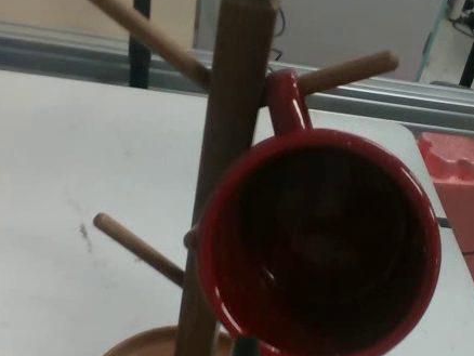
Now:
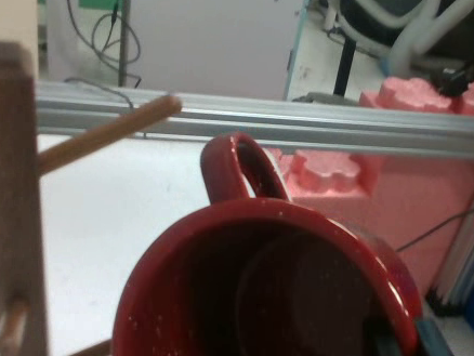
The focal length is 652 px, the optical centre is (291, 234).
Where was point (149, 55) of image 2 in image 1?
[290, 31]
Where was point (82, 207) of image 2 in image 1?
hidden
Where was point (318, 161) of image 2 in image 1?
[444, 147]
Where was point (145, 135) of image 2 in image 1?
hidden
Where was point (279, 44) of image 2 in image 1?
[418, 27]
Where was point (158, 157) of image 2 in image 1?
hidden
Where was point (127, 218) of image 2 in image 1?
hidden
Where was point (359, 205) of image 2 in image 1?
out of view
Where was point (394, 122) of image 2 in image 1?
out of view
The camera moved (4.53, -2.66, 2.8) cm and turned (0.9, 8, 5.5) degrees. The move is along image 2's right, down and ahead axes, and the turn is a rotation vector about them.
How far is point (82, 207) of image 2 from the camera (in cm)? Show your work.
In image 1: hidden, so can't triangulate
Depth ≈ 68.4 cm
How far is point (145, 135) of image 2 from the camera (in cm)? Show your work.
In image 1: hidden, so can't triangulate
Depth ≈ 97.9 cm
